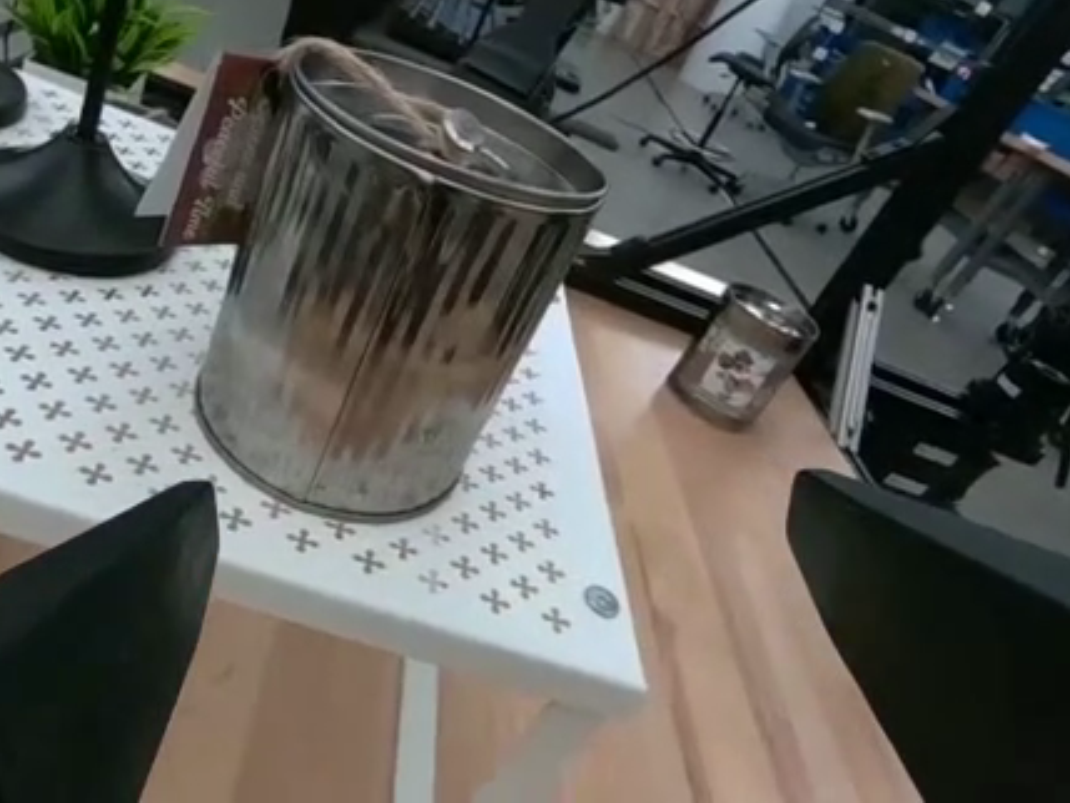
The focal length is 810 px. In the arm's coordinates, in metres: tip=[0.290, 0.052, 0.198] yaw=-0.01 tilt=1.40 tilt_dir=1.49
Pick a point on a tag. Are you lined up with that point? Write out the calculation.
Tag: pixel (198, 195)
Spot straight below the gripper: (342, 793)
Gap right in the picture ≈ -0.063 m
Gap up in the picture ≈ 0.102 m
Picture right, in the arm's axes = (cos(yaw), sin(yaw)) = (cos(-0.01), sin(-0.01)) = (1.000, -0.010)
Picture up, in the arm's axes = (-sin(yaw), cos(yaw)) = (0.010, 1.000)
Move = gap right · picture right + gap up · picture up = -0.063 · (1.000, -0.010) + 0.102 · (0.010, 1.000) = (-0.062, 0.103) m
New position = tip + move = (0.290, 0.052) + (-0.062, 0.103) = (0.228, 0.155) m
Distance to move = √((-0.062)² + 0.103²) = 0.120 m
Lined up (within 0.02 m)? 0.120 ≥ 0.02, so no
